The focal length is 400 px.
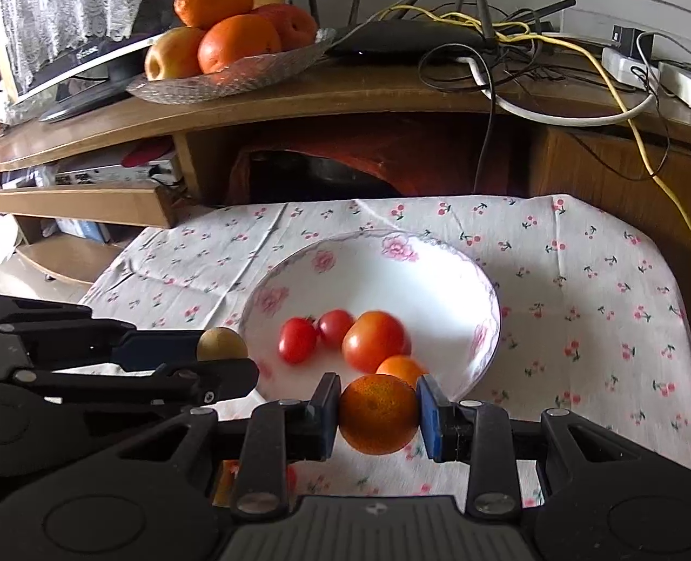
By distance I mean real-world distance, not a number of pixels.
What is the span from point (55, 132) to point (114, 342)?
0.646 m

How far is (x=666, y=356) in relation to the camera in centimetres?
22.4

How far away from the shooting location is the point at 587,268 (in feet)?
0.995

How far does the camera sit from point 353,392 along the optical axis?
0.420 ft

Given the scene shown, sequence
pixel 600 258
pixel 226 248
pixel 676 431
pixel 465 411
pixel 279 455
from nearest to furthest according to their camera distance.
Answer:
pixel 279 455, pixel 465 411, pixel 676 431, pixel 600 258, pixel 226 248

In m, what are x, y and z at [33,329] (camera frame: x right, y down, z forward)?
(-0.123, 0.018, 0.121)

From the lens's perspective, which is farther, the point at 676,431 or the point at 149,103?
the point at 149,103

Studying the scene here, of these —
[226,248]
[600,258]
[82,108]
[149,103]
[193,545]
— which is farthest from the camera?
[82,108]

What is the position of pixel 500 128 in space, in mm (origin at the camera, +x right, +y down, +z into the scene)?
(216, -218, 514)

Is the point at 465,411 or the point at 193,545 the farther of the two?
the point at 465,411

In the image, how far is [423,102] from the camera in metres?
0.330

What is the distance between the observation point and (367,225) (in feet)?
1.326

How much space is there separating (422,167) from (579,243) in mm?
197

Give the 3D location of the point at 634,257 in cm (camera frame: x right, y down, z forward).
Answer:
(25.7, -2.2, 29.3)

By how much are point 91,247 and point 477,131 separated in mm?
777

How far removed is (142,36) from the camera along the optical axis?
21.74 inches

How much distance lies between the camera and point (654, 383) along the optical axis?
8.47 inches

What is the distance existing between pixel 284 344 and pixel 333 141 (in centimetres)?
28.2

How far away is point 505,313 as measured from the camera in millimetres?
292

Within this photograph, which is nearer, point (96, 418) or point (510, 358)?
point (96, 418)

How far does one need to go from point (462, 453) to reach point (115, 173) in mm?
591

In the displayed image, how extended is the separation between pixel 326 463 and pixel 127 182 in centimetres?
44.7

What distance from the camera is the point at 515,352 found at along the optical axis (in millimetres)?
265
